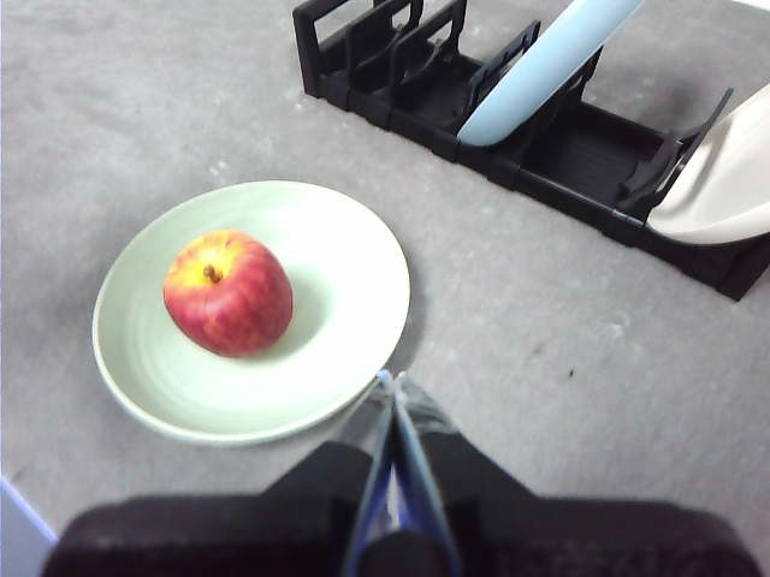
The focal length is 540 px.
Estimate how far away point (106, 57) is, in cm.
54.9
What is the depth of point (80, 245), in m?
0.403
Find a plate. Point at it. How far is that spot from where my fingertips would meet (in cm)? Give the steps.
Where the fingertips would meet: pixel (394, 391), depth ≈ 13.4 cm
Plate: pixel (338, 277), depth ≈ 38.9 cm
Forward = object depth − fingertip depth = 38.9 − 13.4 = 25.5 cm
Right of the fingertips ≈ -4.0 cm
Down from the fingertips ≈ -3.3 cm
Total distance = √(forward² + right² + down²) = √(25.5² + (-4.0)² + (-3.3)²) = 26.0 cm
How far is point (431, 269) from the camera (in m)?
0.393
